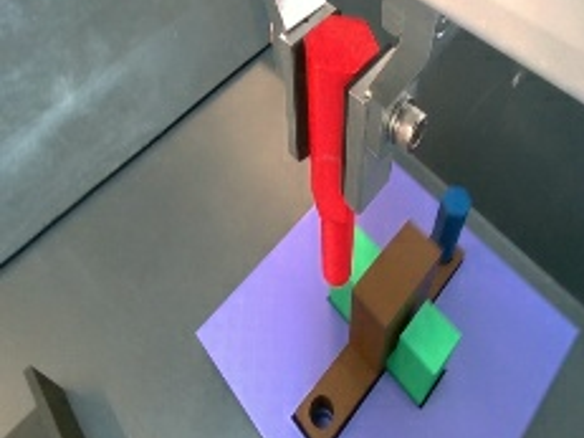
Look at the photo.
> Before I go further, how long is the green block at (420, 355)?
6 cm
